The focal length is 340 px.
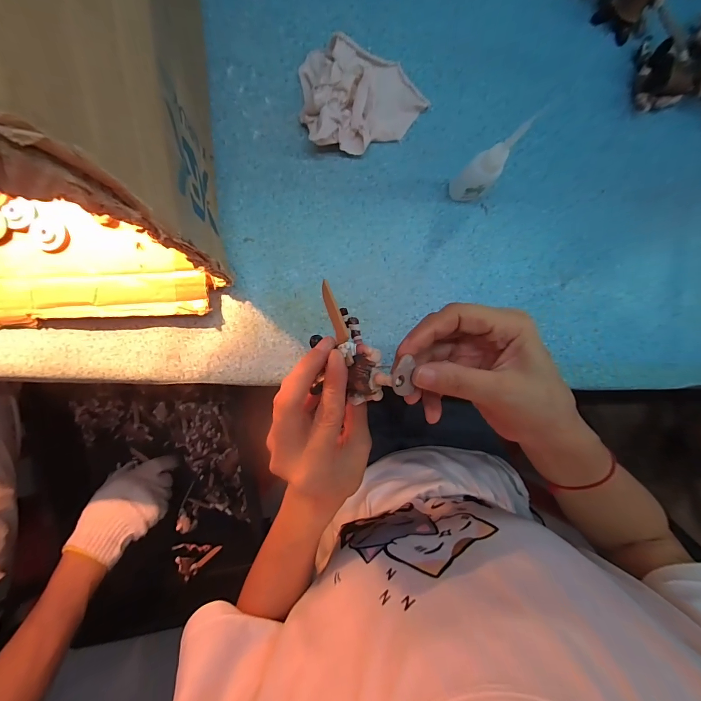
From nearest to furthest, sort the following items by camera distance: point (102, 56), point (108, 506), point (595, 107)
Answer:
point (102, 56)
point (595, 107)
point (108, 506)

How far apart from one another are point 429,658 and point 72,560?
48.6 centimetres

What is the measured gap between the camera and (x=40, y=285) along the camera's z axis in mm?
280

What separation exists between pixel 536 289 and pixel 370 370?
0.219 m

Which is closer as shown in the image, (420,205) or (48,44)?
(48,44)

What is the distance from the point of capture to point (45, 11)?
0.330ft

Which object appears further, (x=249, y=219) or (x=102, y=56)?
(x=249, y=219)

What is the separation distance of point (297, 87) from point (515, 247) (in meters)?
0.247

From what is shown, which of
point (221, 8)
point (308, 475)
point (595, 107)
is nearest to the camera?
point (308, 475)

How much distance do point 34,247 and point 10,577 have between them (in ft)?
1.715

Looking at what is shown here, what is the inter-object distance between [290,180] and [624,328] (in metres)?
0.346

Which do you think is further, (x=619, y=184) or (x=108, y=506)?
(x=108, y=506)

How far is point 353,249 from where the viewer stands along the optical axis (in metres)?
0.310

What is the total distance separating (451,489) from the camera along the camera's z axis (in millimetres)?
421

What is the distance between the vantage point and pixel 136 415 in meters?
0.574

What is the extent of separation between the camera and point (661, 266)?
0.323 m

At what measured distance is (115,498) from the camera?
499mm

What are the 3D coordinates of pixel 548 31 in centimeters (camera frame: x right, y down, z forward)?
(18.5, -29.7, 31.5)

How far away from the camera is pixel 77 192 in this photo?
0.332 ft

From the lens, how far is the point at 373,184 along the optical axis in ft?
1.013

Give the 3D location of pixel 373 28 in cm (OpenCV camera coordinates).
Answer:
(2.1, -28.9, 30.4)

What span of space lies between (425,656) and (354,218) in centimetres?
31.8

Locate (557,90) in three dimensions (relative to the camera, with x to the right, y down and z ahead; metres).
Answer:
(0.196, -0.246, 0.319)
